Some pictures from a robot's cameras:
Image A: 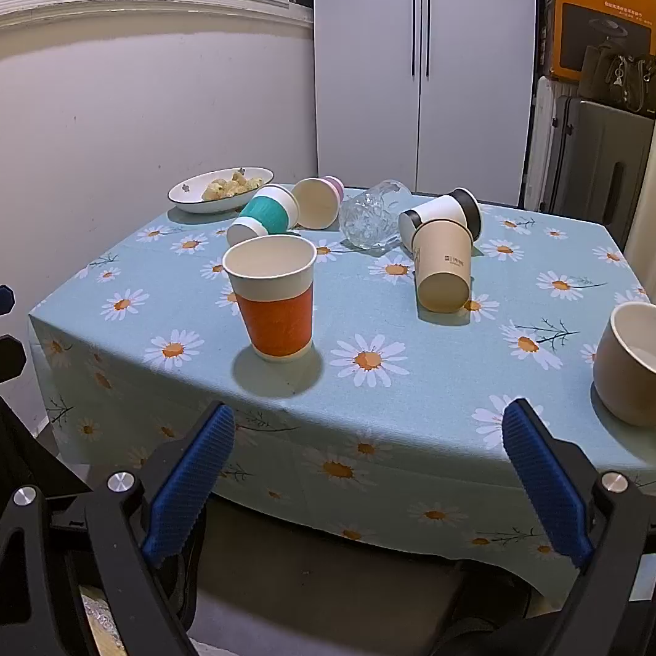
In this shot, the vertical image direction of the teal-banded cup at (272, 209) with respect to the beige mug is up.
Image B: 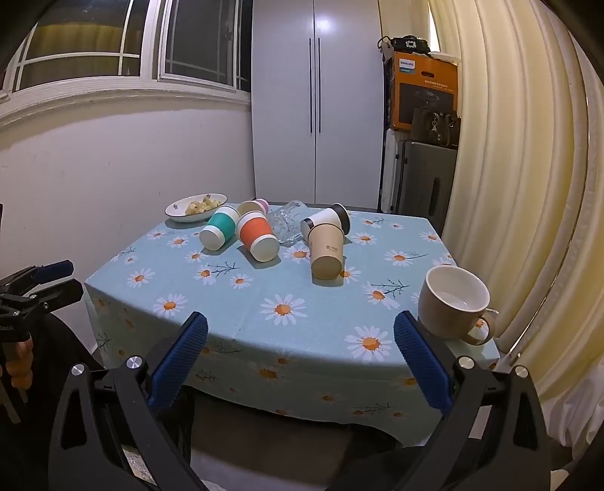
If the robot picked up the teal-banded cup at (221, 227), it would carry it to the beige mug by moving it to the right in the frame.
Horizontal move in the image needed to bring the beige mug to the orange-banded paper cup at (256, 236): left.
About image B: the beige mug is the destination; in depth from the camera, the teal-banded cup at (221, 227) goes closer
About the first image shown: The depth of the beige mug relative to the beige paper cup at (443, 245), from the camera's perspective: closer.
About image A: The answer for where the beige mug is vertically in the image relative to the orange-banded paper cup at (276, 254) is down.
